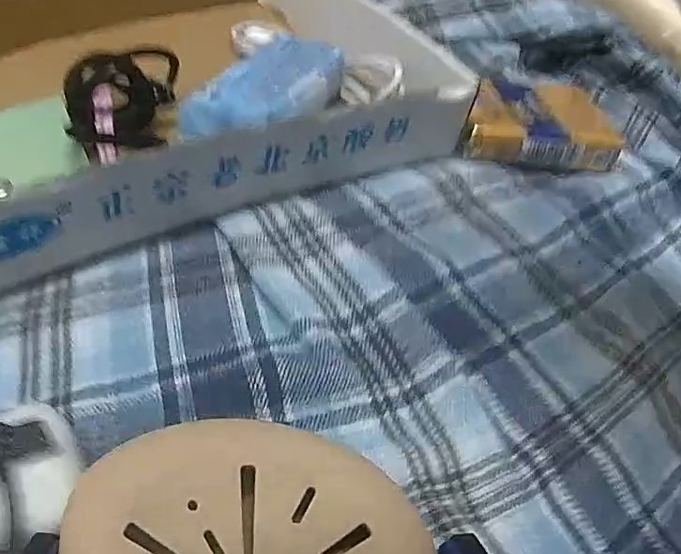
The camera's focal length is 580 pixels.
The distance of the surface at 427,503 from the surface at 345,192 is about 12.6 cm.
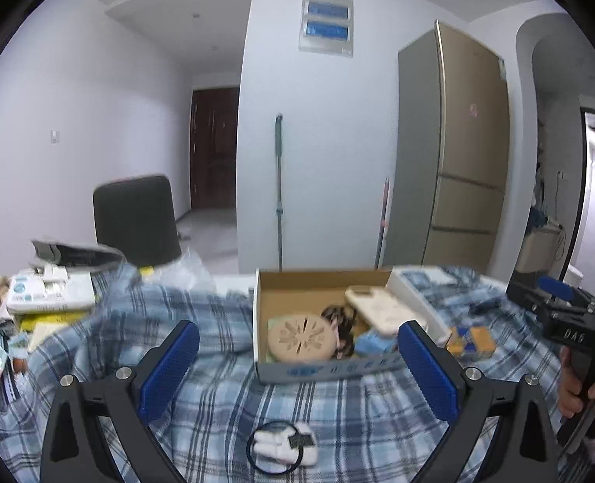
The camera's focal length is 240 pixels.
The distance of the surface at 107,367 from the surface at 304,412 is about 21.6 cm.
